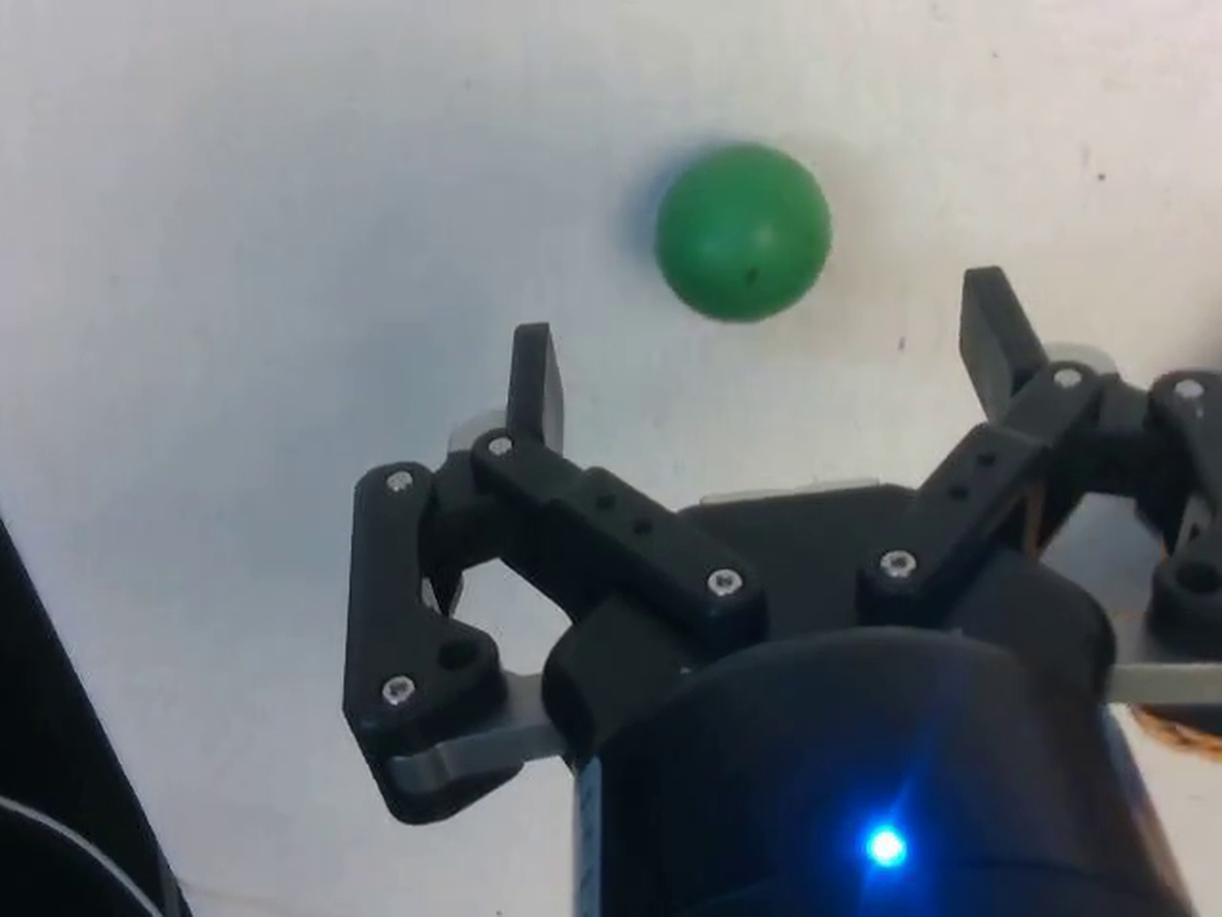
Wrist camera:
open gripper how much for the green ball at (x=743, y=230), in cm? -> 4.4cm wide.
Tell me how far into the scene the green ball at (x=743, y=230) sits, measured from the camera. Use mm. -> Roughly 277mm from the viewpoint.
